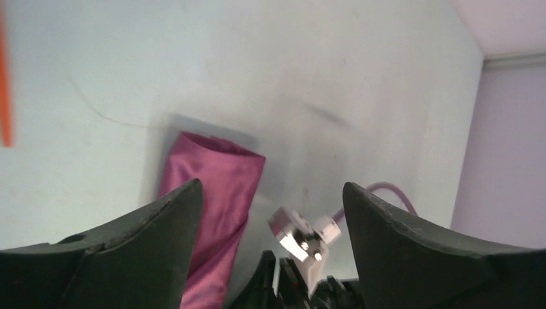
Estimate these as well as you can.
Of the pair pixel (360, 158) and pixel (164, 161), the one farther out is pixel (360, 158).
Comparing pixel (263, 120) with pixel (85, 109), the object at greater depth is pixel (263, 120).
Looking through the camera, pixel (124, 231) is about 81 millimetres away.
